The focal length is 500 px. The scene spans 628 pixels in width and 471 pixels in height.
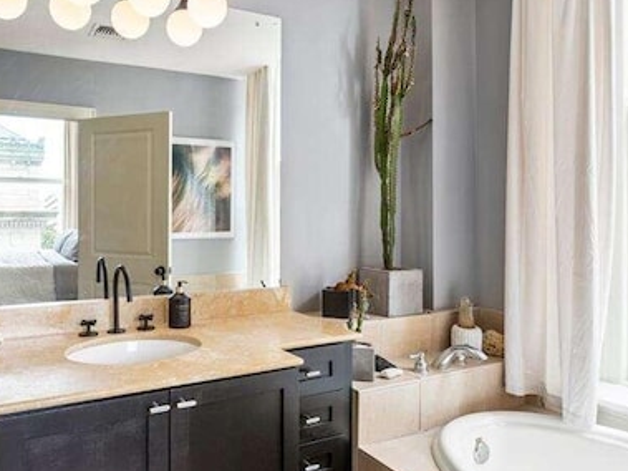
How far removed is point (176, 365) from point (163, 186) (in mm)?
807

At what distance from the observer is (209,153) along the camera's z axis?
7.06 ft

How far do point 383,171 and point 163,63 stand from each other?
44.9 inches

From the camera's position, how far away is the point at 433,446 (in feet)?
6.60

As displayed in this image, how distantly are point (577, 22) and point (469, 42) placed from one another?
58 centimetres

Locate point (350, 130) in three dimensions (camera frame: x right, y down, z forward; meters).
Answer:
(0.17, -0.53, 2.54)

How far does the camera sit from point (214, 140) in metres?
2.16

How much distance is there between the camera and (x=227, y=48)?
2.16 meters

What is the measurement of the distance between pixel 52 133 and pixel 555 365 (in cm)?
228

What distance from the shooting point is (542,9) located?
2.34 m

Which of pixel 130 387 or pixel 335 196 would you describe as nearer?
pixel 130 387

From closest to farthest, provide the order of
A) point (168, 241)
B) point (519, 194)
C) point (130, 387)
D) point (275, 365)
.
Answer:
point (130, 387), point (275, 365), point (168, 241), point (519, 194)

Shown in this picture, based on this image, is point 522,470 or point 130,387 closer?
point 130,387

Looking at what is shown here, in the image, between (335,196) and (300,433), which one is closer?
(300,433)

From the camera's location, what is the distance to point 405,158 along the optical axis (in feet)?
8.91

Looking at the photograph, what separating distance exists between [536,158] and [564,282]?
55cm

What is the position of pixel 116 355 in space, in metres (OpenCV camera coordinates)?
(-0.73, 0.44, 1.78)

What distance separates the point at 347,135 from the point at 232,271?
90 centimetres

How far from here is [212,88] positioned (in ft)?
7.02

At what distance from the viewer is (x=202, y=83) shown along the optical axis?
83.0 inches

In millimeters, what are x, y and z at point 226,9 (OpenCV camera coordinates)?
(-370, -944, 2011)

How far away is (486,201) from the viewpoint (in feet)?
8.88

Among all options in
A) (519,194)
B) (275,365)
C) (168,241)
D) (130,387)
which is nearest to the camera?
(130,387)
